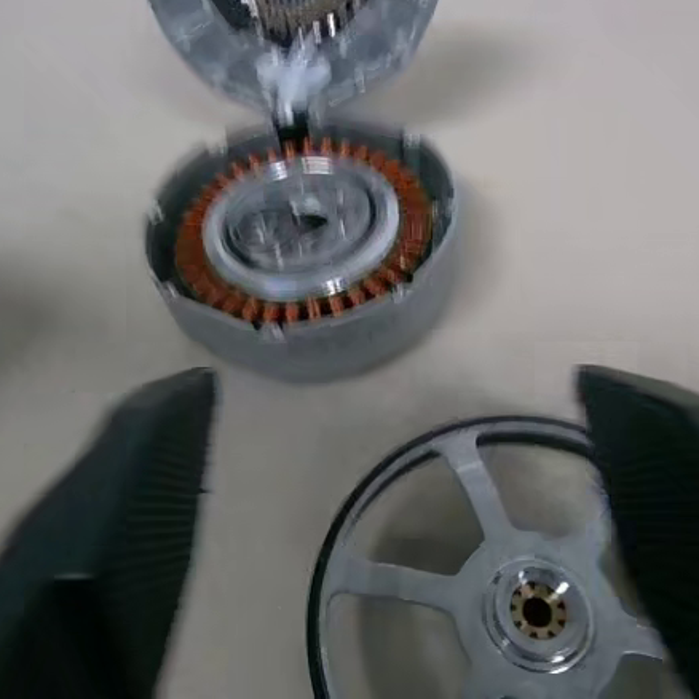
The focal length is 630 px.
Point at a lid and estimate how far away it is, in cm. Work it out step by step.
Pixel: (289, 19)
Endpoints: (163, 28), (425, 28)
Span in pixels = 425 − 163 = 262 px
Real span ≈ 8.1 cm
Distance = focal length × real span ÷ span in pixels = 630 × 8.1 ÷ 262 = 19.5 cm
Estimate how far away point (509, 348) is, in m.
0.171
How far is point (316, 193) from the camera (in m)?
0.188
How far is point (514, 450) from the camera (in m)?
0.153
